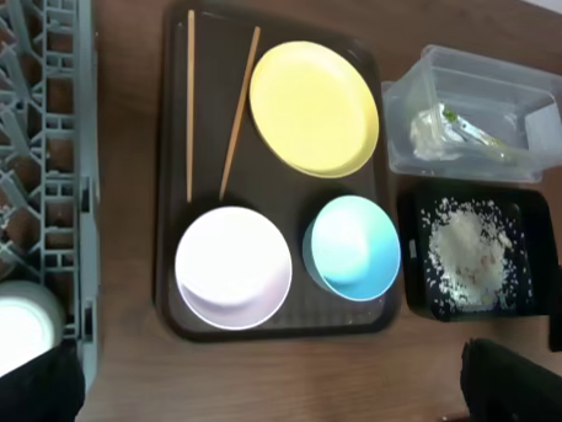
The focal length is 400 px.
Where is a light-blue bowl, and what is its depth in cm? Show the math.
Position in the image: (352, 241)
Opposite edges: (315, 220), (393, 279)
Size in pixels = √((393 - 315)² + (279 - 220)²) = 98 px
True size ≈ 11.4 cm
Depth = focal length × true size / size in pixels = 400 × 11.4 / 98 = 46.5 cm
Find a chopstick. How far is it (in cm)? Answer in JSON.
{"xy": [256, 35], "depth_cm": 51.0}
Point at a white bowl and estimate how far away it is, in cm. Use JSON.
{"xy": [10, 327], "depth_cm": 26.7}
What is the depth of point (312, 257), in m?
0.435
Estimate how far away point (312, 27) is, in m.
0.545
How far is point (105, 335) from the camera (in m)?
0.381
